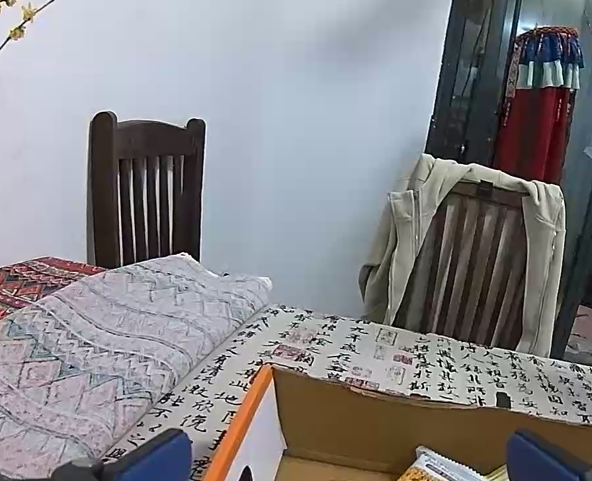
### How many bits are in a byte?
Eight bits

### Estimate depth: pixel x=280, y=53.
66.4 in

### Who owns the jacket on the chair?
I can't tell from the photo who owns the jacket.

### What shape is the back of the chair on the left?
It is roughly a tall rectangle with vertical slats.

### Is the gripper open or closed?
The gripper is open, with its two blue-tipped fingers wide apart.

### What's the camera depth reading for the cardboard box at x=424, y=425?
12.3 in

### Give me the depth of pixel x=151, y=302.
20.7 in

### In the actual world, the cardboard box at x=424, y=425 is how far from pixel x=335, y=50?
65.1 in

